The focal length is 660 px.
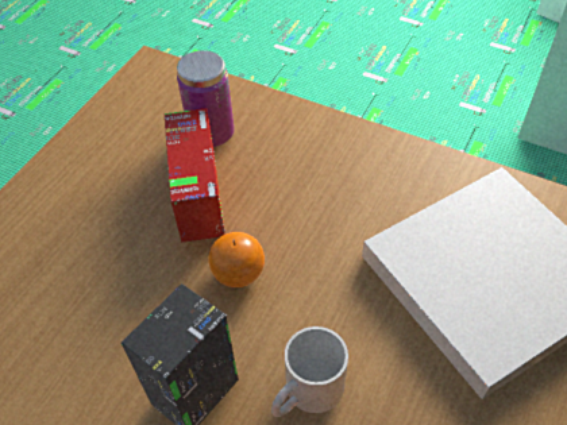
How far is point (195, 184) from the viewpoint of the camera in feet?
2.859

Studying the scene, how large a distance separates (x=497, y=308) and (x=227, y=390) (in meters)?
0.345

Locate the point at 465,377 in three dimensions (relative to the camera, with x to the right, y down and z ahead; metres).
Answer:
(0.219, 0.198, 0.786)

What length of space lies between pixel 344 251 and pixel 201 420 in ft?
0.981

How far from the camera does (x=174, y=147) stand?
0.913 m

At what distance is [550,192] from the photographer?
96.5 cm

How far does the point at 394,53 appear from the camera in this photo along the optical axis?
239.8 centimetres

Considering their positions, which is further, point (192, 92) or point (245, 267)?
point (192, 92)

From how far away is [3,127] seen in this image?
221.2 centimetres

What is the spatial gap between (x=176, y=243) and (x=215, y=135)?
18.9 centimetres

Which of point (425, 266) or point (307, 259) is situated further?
point (307, 259)

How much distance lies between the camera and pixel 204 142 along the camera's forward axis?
0.918 m

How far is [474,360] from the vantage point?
765mm

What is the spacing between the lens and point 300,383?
0.714 meters

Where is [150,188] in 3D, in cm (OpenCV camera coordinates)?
(-19.8, -3.6, 99.0)

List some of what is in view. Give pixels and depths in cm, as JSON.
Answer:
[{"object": "jar", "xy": [207, 91], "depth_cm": 94.4}, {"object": "mug", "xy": [312, 363], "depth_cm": 80.3}, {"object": "box", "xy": [184, 358], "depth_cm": 64.1}]

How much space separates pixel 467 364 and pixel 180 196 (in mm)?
414
